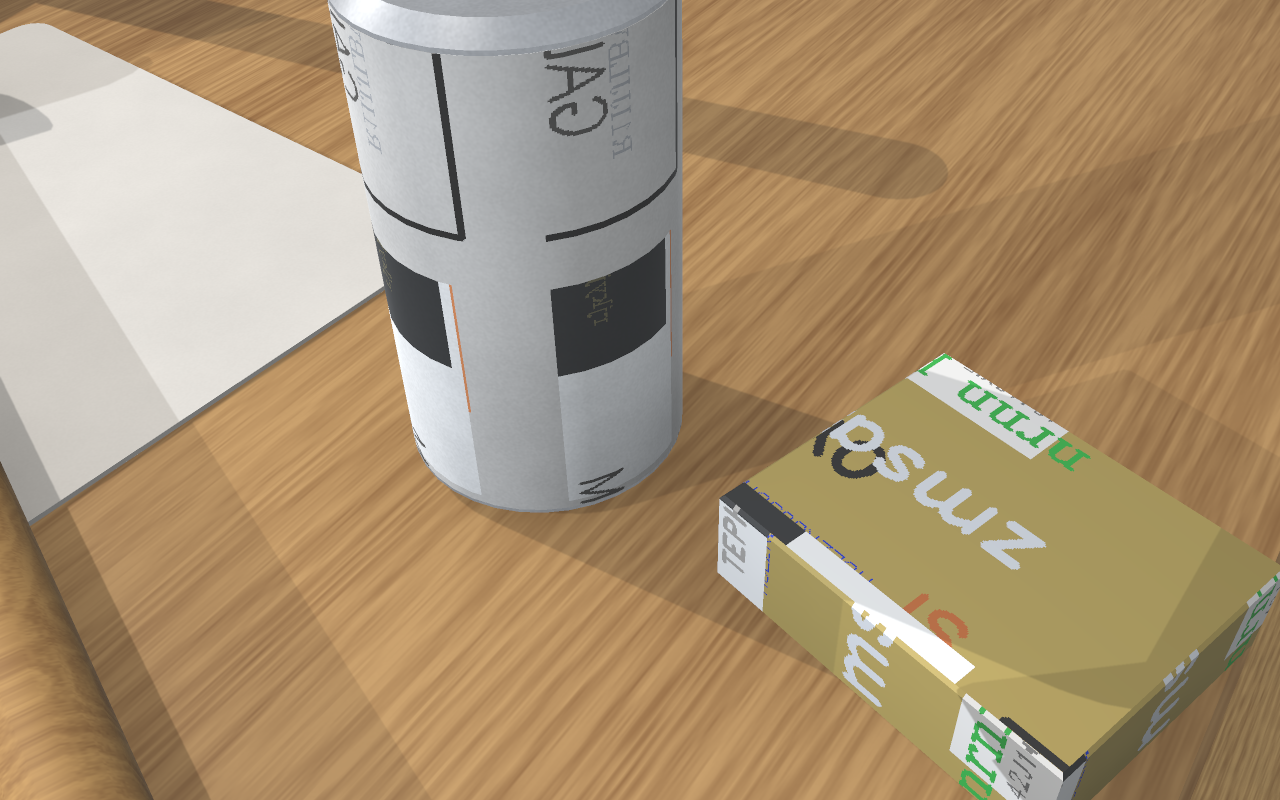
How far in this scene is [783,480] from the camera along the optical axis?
267 millimetres

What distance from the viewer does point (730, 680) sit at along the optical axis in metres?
0.26

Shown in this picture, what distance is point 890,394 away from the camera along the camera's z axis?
0.937ft

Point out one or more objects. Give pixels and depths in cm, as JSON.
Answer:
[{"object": "box", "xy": [994, 584], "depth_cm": 24.5}]

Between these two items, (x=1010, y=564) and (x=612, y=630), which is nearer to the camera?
(x=1010, y=564)

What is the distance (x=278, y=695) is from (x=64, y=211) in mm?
203

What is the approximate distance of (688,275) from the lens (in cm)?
36.2

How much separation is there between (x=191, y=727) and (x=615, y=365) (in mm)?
112

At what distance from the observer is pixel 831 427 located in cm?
27.8

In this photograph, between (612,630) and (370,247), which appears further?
(370,247)

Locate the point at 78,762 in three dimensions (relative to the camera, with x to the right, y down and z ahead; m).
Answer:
(-0.097, 0.063, 0.221)

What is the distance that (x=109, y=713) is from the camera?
23.8 centimetres

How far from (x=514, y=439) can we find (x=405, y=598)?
4.2 cm

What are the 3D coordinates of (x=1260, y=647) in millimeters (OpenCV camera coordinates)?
(582, 232, 1200)

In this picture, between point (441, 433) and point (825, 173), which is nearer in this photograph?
point (441, 433)

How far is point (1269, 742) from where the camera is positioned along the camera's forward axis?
1126mm

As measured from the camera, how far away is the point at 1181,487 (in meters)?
0.30

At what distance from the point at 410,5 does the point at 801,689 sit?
15.1 centimetres
